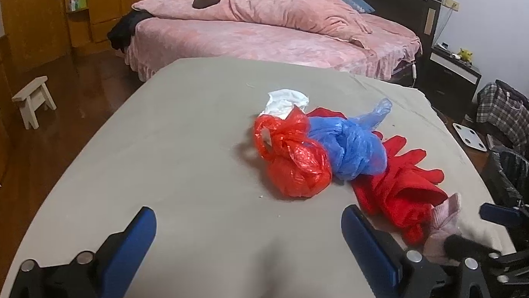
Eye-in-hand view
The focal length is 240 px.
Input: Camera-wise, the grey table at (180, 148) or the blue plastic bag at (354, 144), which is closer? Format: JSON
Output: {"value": "blue plastic bag"}
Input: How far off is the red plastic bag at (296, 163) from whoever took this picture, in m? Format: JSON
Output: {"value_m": 0.189}
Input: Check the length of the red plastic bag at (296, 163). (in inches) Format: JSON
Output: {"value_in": 3.2}
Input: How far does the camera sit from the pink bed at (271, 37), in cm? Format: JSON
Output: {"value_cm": 85.8}
